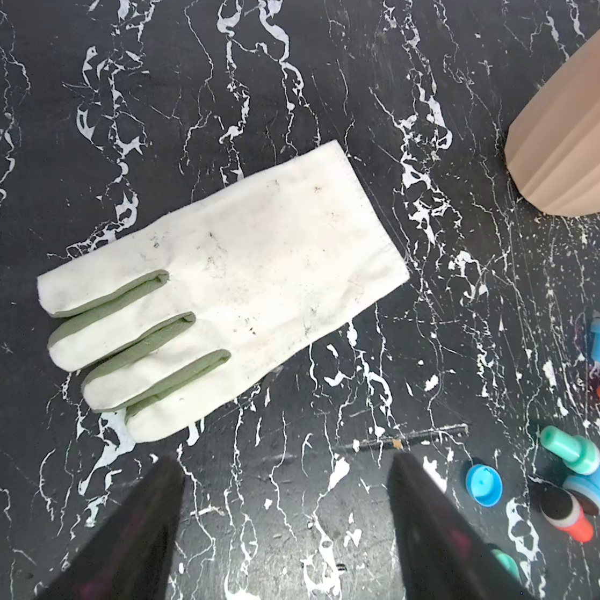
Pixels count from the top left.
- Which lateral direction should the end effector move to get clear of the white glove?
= right
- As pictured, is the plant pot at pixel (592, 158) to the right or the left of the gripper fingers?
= right
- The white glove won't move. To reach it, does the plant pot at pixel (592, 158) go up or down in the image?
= down
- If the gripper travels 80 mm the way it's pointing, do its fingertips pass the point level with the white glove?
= Nope.
